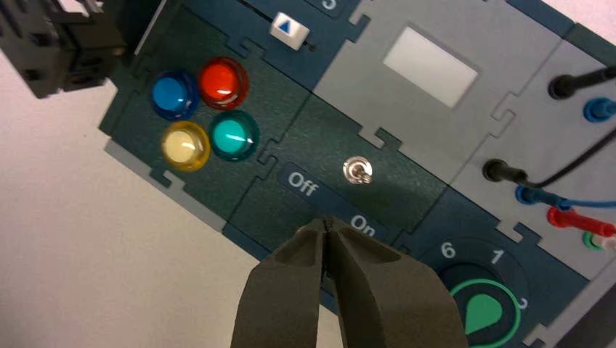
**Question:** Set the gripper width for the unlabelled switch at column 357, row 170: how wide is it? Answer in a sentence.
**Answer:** The real width of the unlabelled switch at column 357, row 170 is roughly 1.8 cm.

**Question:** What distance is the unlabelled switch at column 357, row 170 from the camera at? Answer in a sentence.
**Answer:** From the lens, the unlabelled switch at column 357, row 170 is about 19.2 cm away.

